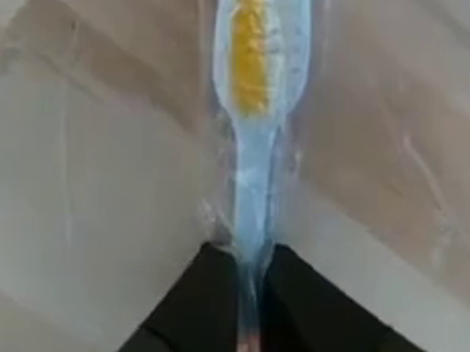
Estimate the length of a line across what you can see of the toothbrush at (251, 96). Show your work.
Physical size ≈ 1.1 cm
Opposite edges: (218, 94), (297, 101)
Apparent size = √((297 - 218)² + (101 - 94)²) = 79 px
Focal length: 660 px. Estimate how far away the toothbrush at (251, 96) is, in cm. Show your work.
Distance = focal length × physical size / apparent size = 660 × 1.1 / 79 = 9.2 cm
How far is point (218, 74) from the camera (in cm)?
9.2
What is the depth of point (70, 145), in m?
0.092
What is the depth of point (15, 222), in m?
0.094
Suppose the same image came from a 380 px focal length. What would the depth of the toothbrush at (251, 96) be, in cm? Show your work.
Distance = focal length × physical size / apparent size = 380 × 1.1 / 79 = 5.3 cm
